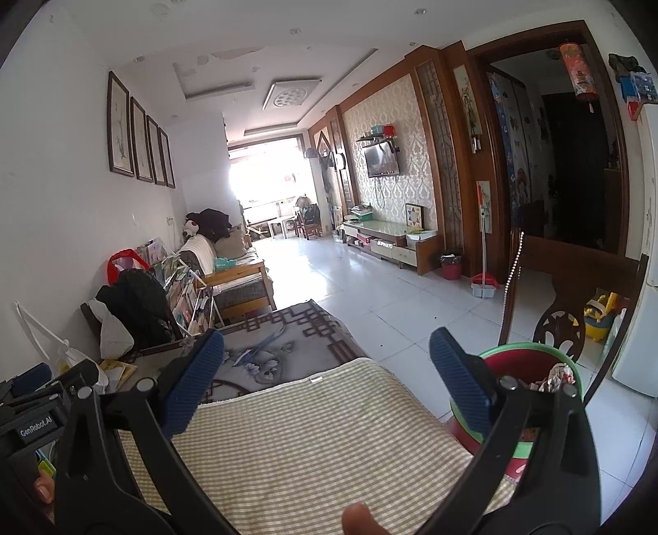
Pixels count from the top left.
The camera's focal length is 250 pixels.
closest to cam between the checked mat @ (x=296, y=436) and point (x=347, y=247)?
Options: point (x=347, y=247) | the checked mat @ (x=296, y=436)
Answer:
the checked mat @ (x=296, y=436)
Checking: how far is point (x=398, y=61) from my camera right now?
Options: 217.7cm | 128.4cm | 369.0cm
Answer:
217.7cm
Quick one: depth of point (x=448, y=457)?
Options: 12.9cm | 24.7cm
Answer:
24.7cm
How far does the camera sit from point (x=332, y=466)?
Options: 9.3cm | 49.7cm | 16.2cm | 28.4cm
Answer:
28.4cm
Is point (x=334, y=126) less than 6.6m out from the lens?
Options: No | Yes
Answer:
Yes
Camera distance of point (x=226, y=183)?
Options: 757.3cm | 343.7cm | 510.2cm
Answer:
343.7cm
